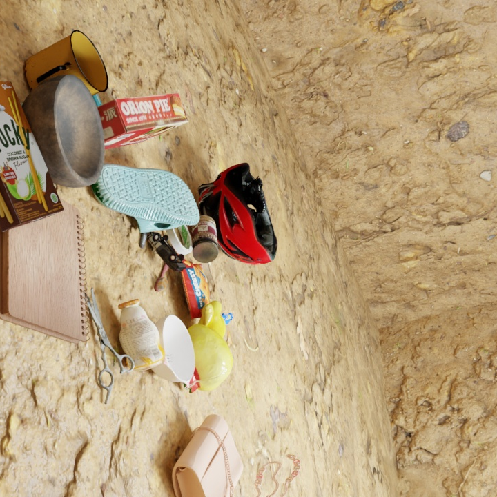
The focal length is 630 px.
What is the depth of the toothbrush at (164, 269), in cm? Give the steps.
Opposite edges: (163, 245), (159, 291)
Real size across the view ≈ 9.0 cm
Size in the image = sqrt((163 - 159)^2 + (291 - 245)^2) = 46 px
Distance = focal length * real size / size in the image = 630 * 9.0 / 46 = 123.3 cm
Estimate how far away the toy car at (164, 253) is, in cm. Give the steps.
Opposite edges: (150, 232), (182, 270)
Real size across the view ≈ 9.4 cm
Size in the image = sqrt((182 - 150)^2 + (270 - 232)^2) = 50 px
Distance = focal length * real size / size in the image = 630 * 9.4 / 50 = 118.4 cm
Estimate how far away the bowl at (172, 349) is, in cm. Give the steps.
Opposite edges: (177, 316), (171, 381)
Real size across the view ≈ 11.0 cm
Size in the image = sqrt((177 - 171)^2 + (381 - 316)^2) = 65 px
Distance = focal length * real size / size in the image = 630 * 11.0 / 65 = 106.6 cm
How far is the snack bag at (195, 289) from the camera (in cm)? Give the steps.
Opposite edges: (187, 260), (200, 317)
Real size across the view ≈ 11.8 cm
Size in the image = sqrt((200 - 187)^2 + (317 - 260)^2) = 58 px
Distance = focal length * real size / size in the image = 630 * 11.8 / 58 = 128.2 cm
